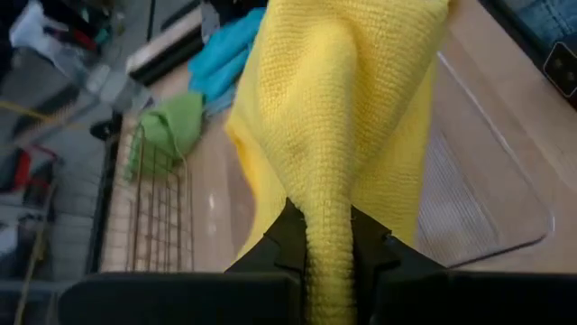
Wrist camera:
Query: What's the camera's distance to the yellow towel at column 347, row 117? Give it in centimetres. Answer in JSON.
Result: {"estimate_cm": 10.0}
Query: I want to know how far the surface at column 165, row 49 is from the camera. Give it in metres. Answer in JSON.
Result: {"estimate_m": 0.713}
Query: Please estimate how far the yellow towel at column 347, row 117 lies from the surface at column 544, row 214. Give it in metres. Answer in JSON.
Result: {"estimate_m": 0.289}
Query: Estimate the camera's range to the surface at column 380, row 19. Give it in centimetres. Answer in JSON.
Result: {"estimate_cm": 10.8}
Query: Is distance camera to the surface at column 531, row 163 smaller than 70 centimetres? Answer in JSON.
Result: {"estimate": true}
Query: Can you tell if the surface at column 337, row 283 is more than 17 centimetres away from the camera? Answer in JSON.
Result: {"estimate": false}
